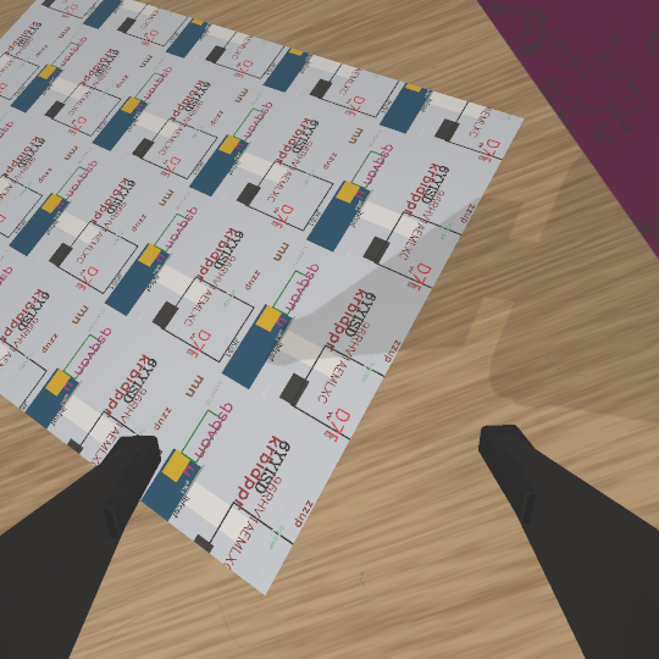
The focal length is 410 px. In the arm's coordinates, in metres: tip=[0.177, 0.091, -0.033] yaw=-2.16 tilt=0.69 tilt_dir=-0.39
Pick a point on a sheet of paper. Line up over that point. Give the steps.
Sheet of paper: pixel (184, 248)
Where the gripper would land, going straight down: (332, 446)
Offset right in the image: about -0.063 m
Offset up in the image: about 0.087 m
Image right, in the arm's axes = (cos(yaw), sin(yaw)) = (cos(-2.16), sin(-2.16)) = (-0.556, -0.831)
Image up, in the arm's axes = (-sin(yaw), cos(yaw)) = (0.831, -0.556)
Move = offset right * image right + offset up * image up = -0.063 * (-0.556, -0.831) + 0.087 * (0.831, -0.556) = (0.107, 0.004) m
Target = tip + move = (0.177, 0.091) + (0.107, 0.004) = (0.284, 0.095) m
Length of the move = sqrt(0.107^2 + 0.004^2) = 0.107 m
Already lined up (within 0.02 m)? 0.107 >= 0.02, so no
